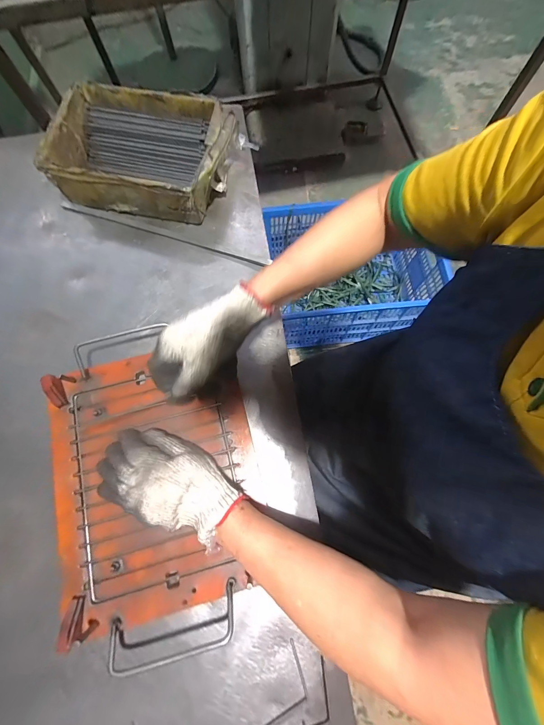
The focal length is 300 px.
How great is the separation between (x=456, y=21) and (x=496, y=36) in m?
0.24

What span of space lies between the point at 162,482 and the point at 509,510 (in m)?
0.29

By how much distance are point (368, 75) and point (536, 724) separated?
209.3 cm

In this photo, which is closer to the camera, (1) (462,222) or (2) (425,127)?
(1) (462,222)

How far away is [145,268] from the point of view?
0.46 meters

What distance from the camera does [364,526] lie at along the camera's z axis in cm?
42.7

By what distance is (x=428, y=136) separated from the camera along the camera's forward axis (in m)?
1.45

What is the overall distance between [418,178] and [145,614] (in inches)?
20.85

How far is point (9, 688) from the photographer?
12.81 inches

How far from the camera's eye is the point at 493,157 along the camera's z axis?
0.22 m

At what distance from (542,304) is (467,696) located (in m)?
0.24

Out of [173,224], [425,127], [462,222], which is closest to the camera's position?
[462,222]

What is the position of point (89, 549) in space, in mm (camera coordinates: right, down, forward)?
(-213, 219, 345)

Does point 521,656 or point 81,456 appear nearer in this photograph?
point 521,656

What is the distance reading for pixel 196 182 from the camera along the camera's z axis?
1.361 feet

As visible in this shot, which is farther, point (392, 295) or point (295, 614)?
point (392, 295)

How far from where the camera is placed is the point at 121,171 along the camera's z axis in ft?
1.58

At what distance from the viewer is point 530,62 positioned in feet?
2.65

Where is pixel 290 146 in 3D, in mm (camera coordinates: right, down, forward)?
(86, -1013, 1386)

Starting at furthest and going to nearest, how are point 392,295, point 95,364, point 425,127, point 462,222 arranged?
point 425,127 → point 392,295 → point 95,364 → point 462,222

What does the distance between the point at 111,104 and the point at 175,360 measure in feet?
1.60

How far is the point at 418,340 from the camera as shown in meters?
0.29

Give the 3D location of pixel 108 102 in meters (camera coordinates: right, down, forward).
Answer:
(-0.267, -0.425, 0.482)
